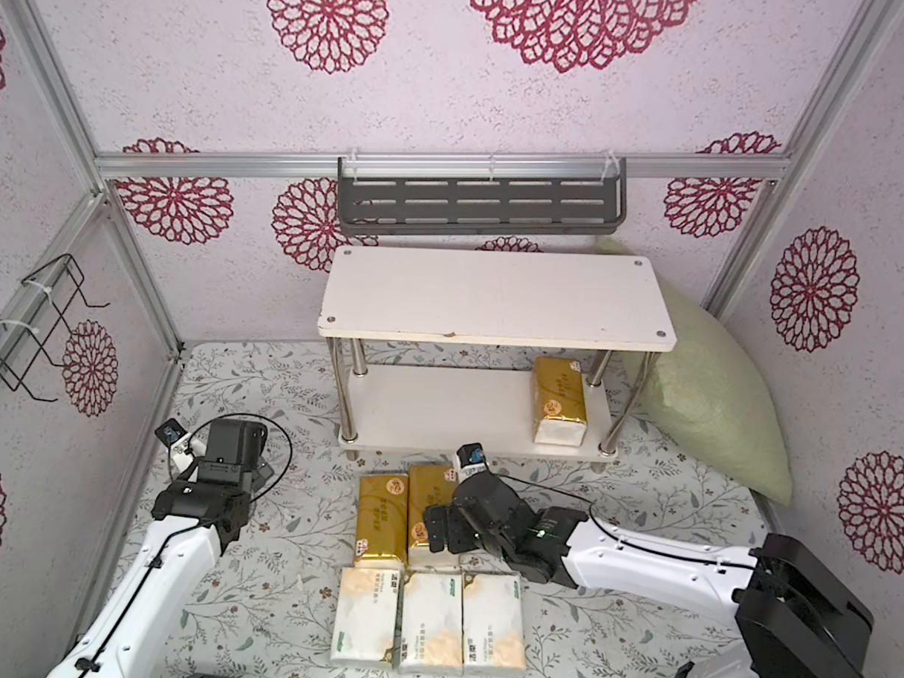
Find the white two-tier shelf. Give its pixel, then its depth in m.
(613, 299), 0.813 m
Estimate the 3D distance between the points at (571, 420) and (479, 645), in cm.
38.7
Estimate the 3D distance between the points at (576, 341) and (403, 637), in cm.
48.8
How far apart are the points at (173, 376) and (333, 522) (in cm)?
54.6
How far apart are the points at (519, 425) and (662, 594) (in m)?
0.51
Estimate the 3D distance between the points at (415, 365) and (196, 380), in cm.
47.1
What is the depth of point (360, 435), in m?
1.00
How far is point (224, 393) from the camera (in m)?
1.16
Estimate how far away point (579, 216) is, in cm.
95.5
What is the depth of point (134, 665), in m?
0.43
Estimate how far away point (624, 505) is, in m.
0.99
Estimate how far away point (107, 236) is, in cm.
102.7
